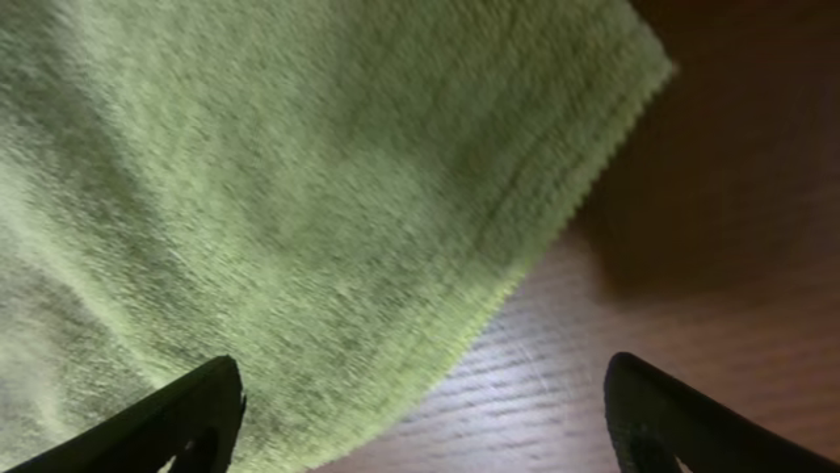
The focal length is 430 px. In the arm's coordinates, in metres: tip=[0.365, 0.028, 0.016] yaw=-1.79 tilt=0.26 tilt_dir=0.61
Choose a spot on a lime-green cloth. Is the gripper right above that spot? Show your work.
Lime-green cloth: pixel (298, 168)
Going straight down, the gripper lands at: (435, 331)
Error right in the image: about -0.039 m
Error up in the image: about 0.046 m
Image right, in the arm's axes = (cos(yaw), sin(yaw)) = (cos(-1.79), sin(-1.79)) = (-0.217, -0.976)
Image up, in the arm's axes = (-sin(yaw), cos(yaw)) = (0.976, -0.217)
Move = error right * image right + error up * image up = -0.039 * (-0.217, -0.976) + 0.046 * (0.976, -0.217) = (0.053, 0.028) m
Goal = tip + move = (0.365, 0.028) + (0.053, 0.028) = (0.418, 0.056) m
Length of the move = sqrt(0.053^2 + 0.028^2) = 0.060 m
Lined up (within 0.02 m)? 0.060 >= 0.02, so no
